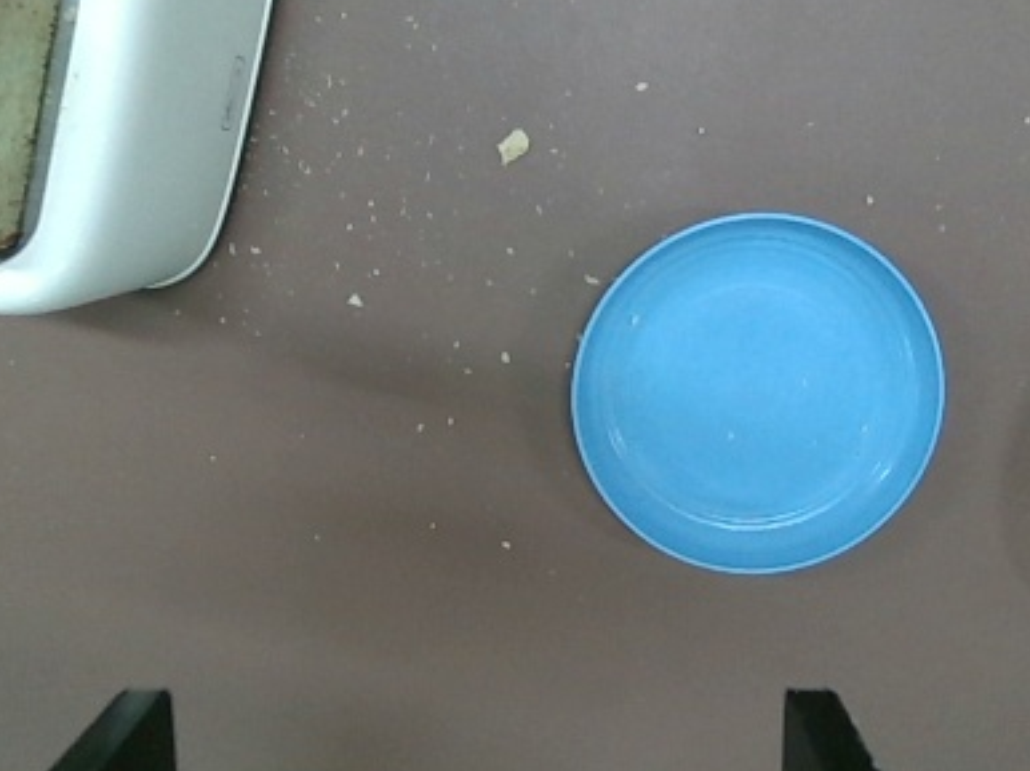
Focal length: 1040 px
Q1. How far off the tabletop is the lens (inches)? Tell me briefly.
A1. The camera is 22.2 in above the tabletop.

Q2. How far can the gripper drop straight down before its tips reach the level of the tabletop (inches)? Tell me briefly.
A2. The tool tip's height over the tabletop is 16.3 in.

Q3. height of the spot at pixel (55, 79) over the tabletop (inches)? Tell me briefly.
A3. Measured up from the tabletop, the spot at pixel (55, 79) is at 6.1 in.

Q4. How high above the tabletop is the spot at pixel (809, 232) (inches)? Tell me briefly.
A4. The spot at pixel (809, 232) is 0.7 in above the tabletop.

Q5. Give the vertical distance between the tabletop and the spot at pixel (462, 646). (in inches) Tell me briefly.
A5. Relative to the tabletop, the height of the spot at pixel (462, 646) is 0.0 in.

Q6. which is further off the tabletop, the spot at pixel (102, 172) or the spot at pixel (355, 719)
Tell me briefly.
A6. The one that's higher is the spot at pixel (102, 172).

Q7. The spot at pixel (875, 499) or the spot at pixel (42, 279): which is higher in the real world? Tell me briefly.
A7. The one that's higher is the spot at pixel (42, 279).

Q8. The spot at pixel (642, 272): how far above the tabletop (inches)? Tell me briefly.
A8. Measured up from the tabletop, the spot at pixel (642, 272) is at 0.6 in.

